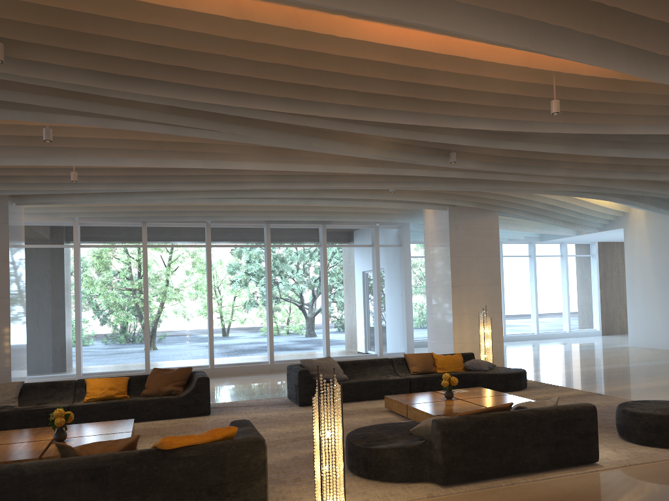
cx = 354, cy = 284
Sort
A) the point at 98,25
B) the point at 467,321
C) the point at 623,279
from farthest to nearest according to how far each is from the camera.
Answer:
the point at 623,279, the point at 467,321, the point at 98,25

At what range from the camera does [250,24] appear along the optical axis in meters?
4.82

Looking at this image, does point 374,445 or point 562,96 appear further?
point 562,96

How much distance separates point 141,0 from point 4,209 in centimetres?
703

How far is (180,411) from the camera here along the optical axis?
835cm

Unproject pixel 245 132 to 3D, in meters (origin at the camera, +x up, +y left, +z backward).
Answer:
(1.66, 1.20, -6.37)

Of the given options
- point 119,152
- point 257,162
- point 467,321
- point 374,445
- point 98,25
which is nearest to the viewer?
point 98,25

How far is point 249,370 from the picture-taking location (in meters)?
13.4

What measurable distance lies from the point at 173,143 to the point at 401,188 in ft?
12.9

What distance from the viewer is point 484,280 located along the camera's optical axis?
12746 millimetres

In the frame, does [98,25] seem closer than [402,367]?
Yes

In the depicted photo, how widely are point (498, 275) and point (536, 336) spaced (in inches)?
339

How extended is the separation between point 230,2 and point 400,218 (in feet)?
32.4

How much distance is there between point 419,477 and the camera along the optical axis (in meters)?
5.08

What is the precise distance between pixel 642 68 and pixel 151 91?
429 cm

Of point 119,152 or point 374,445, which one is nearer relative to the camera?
point 374,445

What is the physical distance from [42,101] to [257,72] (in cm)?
197

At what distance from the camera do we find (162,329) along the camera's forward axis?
42.8 ft

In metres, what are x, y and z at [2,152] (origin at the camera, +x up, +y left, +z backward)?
(1.63, 4.37, -7.20)

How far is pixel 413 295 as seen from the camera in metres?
19.3

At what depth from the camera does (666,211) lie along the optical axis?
14480mm

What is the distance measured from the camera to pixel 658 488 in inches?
190

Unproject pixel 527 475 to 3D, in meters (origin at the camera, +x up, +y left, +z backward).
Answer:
(-1.73, -1.55, -5.21)
